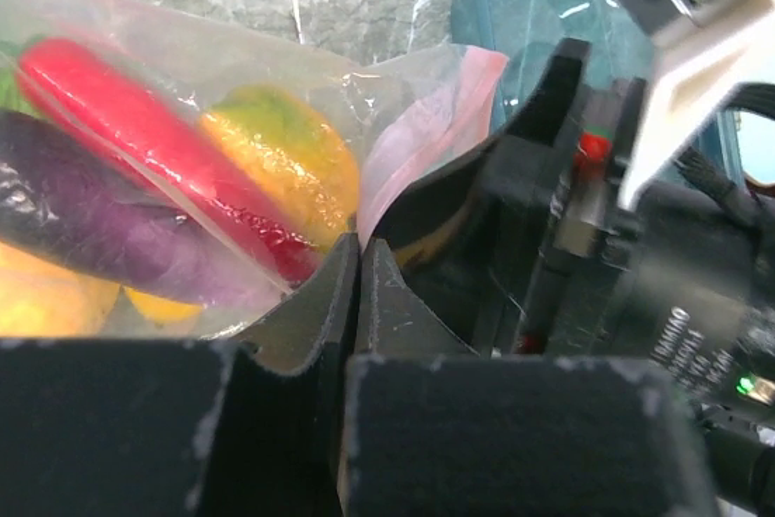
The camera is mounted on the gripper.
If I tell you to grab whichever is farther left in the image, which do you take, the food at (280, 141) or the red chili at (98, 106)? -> the red chili
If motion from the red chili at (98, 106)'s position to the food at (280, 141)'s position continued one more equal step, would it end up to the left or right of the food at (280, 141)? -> right
